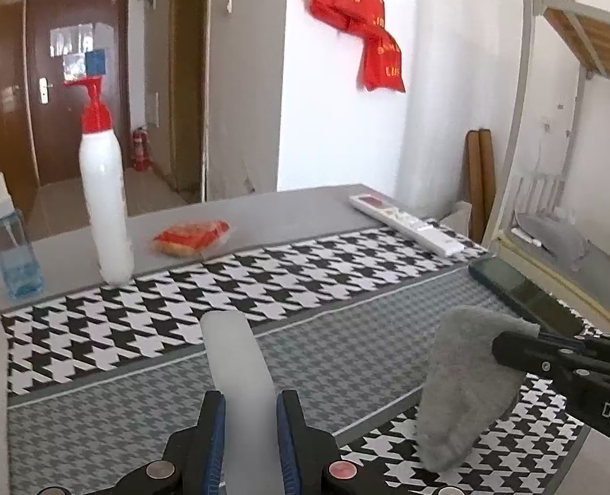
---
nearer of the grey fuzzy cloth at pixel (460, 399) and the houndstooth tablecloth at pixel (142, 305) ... The grey fuzzy cloth
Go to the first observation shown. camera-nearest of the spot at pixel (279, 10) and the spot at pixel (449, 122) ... The spot at pixel (279, 10)
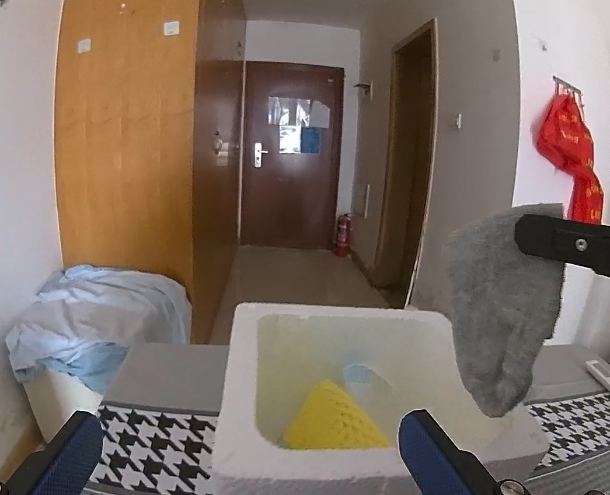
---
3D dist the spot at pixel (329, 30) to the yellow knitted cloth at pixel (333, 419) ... 4.100 meters
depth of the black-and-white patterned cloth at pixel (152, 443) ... 0.303 meters
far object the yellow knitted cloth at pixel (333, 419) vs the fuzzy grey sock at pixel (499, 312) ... The yellow knitted cloth
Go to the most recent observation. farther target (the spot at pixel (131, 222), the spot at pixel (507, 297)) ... The spot at pixel (131, 222)
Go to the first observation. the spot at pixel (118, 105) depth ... 3.104 meters
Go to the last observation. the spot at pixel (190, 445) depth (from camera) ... 0.311 meters
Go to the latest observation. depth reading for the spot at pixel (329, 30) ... 3.446 meters
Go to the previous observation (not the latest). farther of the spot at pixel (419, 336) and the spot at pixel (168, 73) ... The spot at pixel (168, 73)
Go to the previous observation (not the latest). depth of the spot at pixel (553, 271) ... 1.180 meters
